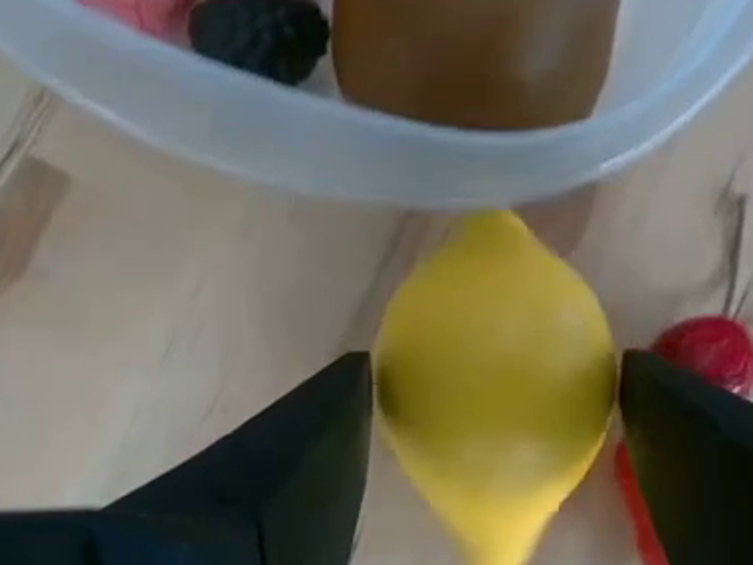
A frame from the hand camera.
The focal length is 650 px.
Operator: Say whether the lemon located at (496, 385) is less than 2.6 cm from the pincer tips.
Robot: Yes
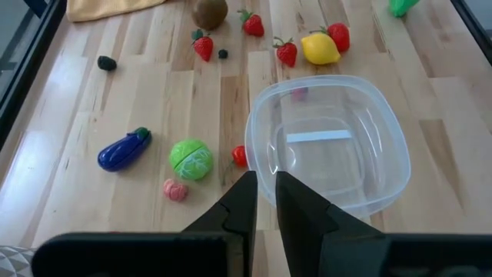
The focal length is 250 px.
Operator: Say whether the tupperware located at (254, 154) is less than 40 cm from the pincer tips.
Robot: Yes
